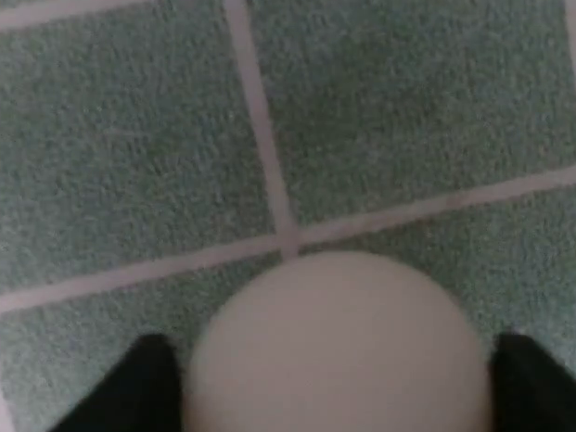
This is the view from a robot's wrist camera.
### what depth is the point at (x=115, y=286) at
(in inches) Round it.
~5 in.

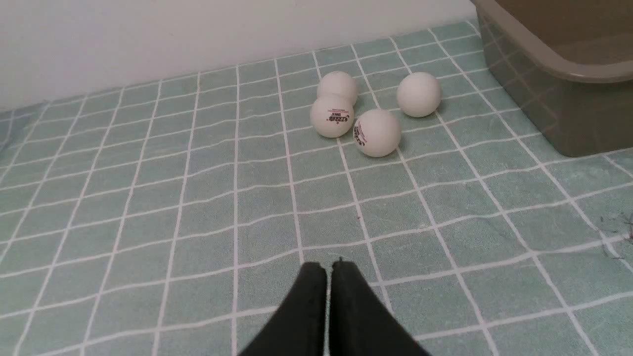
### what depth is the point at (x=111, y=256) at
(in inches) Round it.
~13 in.

